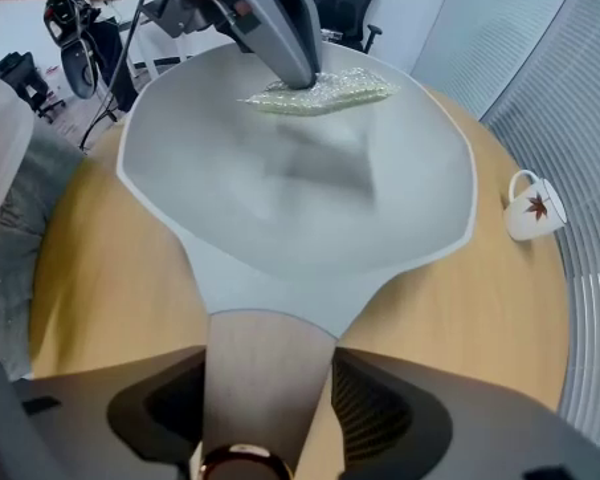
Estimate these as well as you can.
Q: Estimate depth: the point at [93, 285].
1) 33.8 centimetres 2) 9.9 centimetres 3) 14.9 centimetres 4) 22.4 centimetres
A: 3
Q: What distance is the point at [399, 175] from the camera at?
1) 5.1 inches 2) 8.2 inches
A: 2
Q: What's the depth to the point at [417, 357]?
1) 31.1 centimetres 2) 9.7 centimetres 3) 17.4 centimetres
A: 3
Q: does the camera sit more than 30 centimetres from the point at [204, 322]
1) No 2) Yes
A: 1
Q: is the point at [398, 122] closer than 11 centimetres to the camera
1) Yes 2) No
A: 2
